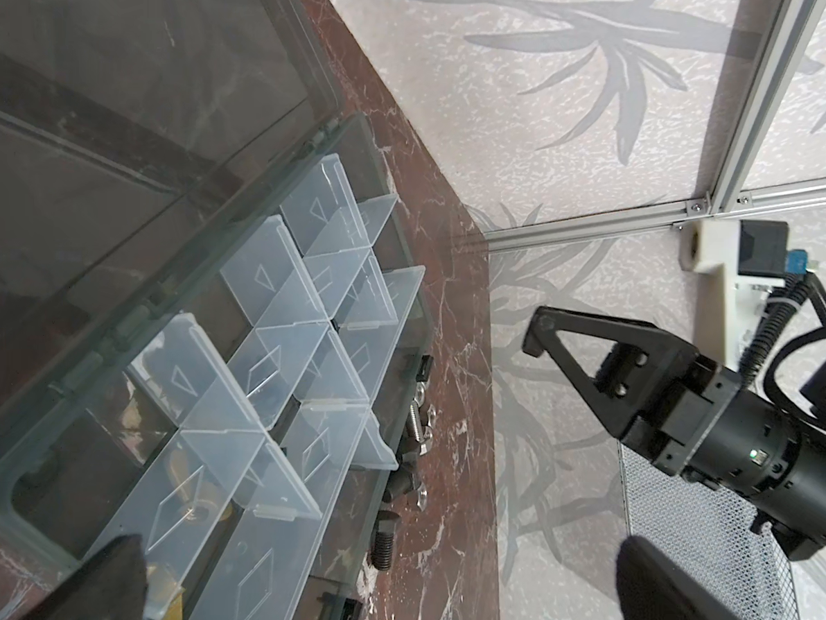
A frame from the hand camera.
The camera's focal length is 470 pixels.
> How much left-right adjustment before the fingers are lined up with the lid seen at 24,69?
14 cm left.
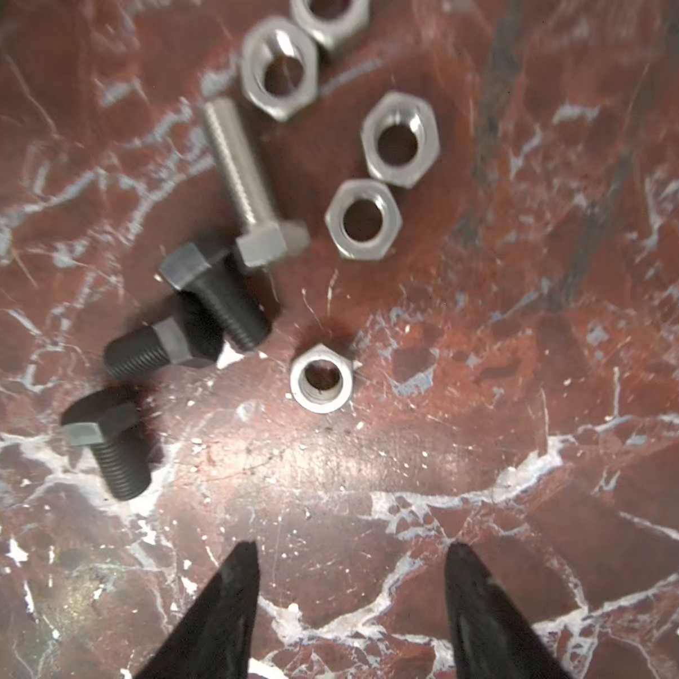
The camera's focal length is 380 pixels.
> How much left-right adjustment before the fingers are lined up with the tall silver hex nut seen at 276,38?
2 cm left.
